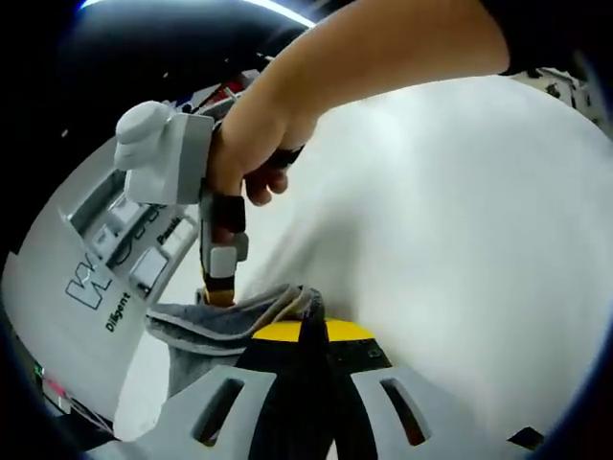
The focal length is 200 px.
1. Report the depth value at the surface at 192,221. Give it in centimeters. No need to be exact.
213 centimeters
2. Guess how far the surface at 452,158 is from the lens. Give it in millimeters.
162 millimeters
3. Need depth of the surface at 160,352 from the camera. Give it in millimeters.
287 millimeters
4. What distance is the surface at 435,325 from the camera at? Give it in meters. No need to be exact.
0.09 meters
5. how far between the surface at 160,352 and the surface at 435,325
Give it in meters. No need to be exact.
0.49 meters
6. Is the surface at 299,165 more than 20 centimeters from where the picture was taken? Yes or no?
yes
